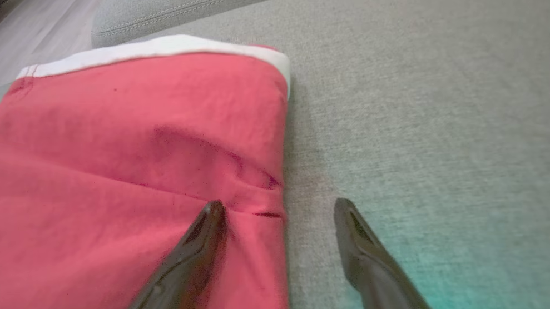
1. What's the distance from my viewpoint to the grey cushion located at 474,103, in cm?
12 cm
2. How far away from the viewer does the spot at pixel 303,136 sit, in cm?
13 cm
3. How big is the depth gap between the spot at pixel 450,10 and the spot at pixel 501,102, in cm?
5 cm
